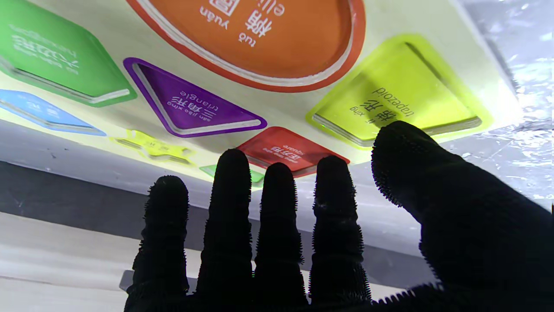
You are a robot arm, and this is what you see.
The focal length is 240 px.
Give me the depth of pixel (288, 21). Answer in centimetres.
5.9 centimetres or so.
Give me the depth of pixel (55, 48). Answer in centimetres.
8.1 centimetres or so.
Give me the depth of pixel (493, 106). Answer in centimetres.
7.5 centimetres or so.
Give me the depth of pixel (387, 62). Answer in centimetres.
6.6 centimetres or so.
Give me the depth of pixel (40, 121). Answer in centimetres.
14.3 centimetres or so.
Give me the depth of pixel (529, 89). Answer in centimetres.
6.6 centimetres or so.
